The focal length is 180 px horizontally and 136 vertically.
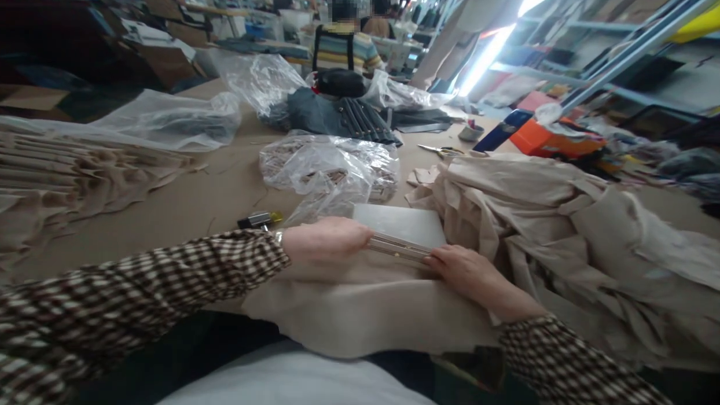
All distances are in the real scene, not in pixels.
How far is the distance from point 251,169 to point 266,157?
6.8 centimetres

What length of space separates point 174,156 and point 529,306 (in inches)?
29.37

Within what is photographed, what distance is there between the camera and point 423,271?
0.995 ft

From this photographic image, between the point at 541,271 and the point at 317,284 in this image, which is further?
the point at 541,271

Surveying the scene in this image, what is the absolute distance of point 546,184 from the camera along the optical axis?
36.6 centimetres

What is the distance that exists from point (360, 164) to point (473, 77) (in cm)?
110.9

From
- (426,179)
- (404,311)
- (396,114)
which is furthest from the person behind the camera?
(396,114)

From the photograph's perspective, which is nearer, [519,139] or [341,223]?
[341,223]

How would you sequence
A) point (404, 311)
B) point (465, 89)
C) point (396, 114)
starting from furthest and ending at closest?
point (465, 89)
point (396, 114)
point (404, 311)

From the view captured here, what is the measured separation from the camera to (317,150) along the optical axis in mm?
325

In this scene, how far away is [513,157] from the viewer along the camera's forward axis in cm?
42.8

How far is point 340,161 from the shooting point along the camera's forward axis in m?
0.303

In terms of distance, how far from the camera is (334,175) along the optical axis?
0.462m

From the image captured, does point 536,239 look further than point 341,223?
Yes

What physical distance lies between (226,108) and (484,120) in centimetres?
120.8

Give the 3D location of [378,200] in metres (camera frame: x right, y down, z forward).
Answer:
(0.046, -0.008, 0.458)

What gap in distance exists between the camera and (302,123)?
0.579 meters

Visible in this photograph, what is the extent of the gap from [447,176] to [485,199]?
0.116 metres

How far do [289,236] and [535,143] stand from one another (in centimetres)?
101.9

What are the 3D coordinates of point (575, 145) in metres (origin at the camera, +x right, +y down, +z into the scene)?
(0.869, -0.305, 0.739)

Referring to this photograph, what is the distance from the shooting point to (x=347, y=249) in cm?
23.2

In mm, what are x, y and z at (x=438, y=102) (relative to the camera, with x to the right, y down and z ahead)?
(369, -631, 868)

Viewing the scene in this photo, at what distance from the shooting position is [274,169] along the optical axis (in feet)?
1.410
